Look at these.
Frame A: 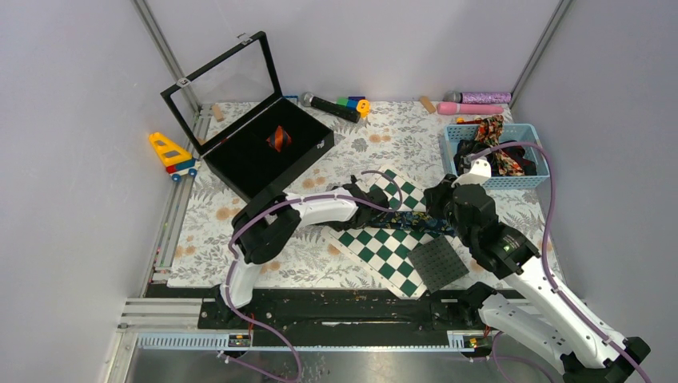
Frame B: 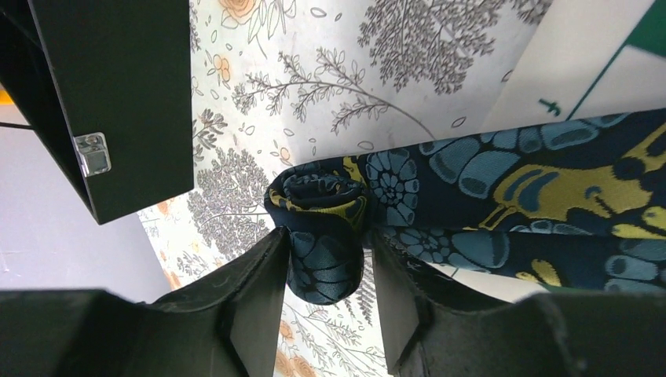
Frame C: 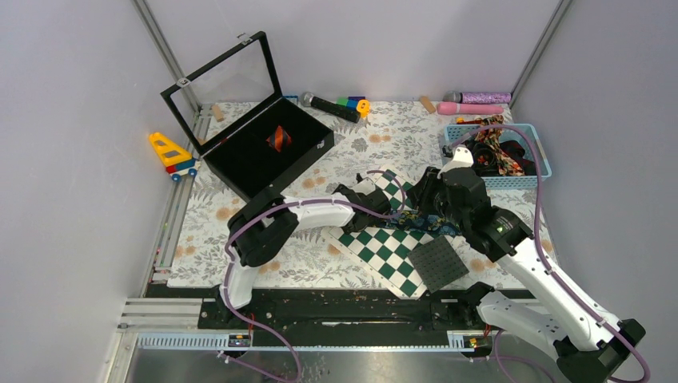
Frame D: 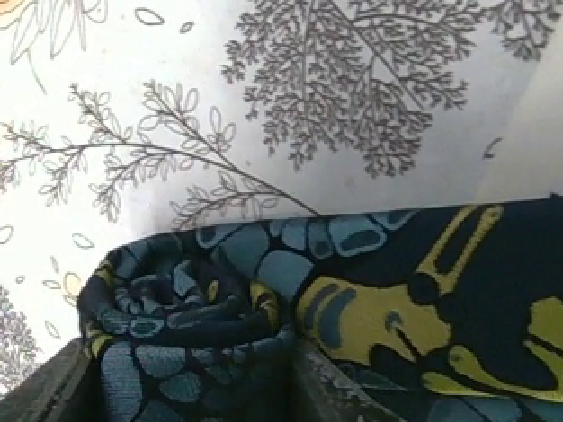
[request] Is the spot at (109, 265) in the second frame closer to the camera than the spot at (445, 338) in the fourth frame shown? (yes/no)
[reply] No
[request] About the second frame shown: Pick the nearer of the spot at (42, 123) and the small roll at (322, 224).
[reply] The small roll at (322, 224)
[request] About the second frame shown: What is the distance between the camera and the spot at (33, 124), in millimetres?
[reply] About 298 mm
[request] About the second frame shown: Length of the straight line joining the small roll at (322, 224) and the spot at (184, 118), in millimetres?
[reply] About 171 mm
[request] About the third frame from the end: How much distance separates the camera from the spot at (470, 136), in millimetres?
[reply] About 106 mm
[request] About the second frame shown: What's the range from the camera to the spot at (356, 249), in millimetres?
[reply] About 136 mm
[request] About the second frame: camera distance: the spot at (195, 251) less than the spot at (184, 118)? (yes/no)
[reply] No
